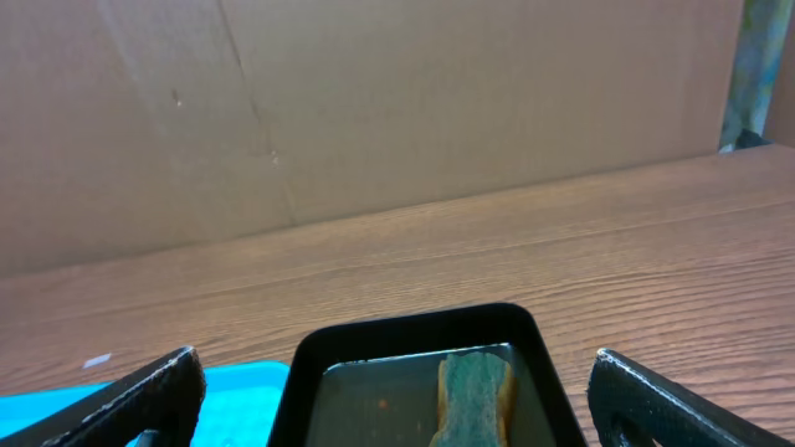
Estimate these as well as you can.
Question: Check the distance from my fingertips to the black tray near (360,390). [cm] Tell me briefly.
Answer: Something like 25.1 cm.

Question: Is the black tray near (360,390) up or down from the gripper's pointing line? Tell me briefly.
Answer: It's down.

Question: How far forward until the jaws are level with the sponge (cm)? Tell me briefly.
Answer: The sponge is 13.7 cm ahead.

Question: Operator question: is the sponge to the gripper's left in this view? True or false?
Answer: False

